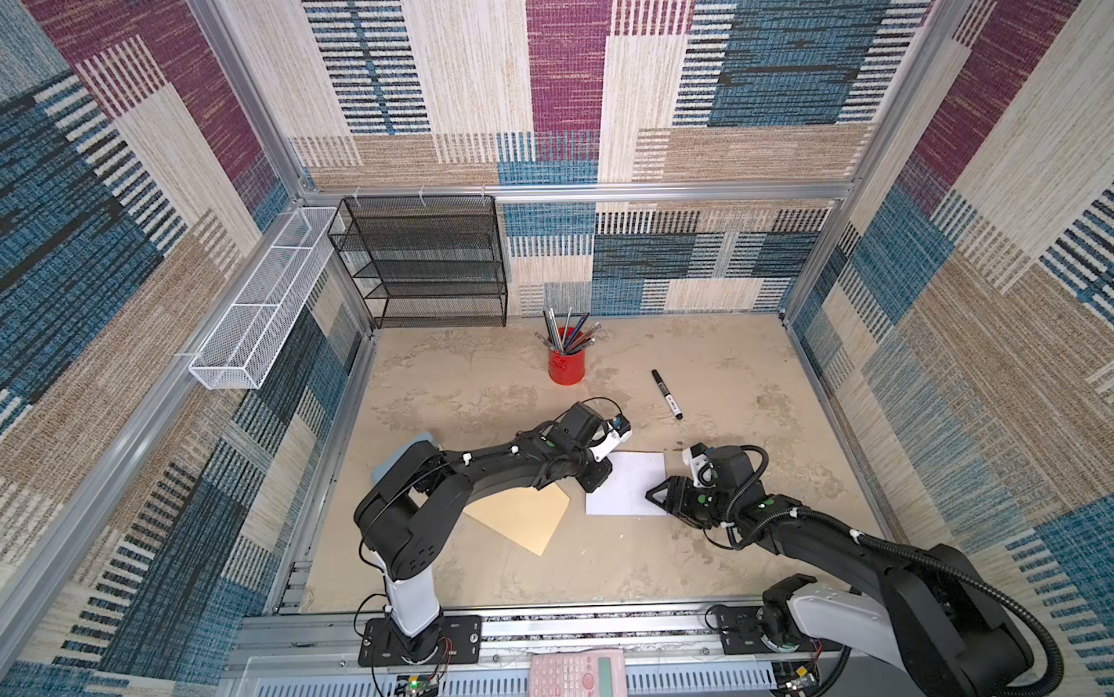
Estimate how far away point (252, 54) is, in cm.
75.8
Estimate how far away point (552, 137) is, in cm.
87.9
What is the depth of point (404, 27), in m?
0.728
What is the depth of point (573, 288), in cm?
119.0
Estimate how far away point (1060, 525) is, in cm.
59.0
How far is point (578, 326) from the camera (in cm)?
103.7
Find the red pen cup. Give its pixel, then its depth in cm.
(565, 367), 103.6 cm
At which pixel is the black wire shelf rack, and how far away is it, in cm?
(413, 261), 110.5 cm
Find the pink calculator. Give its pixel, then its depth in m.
(573, 674), 0.707 m
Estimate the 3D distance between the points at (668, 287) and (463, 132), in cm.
63.9
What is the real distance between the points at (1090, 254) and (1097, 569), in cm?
39.4
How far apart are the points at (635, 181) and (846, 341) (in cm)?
61.5
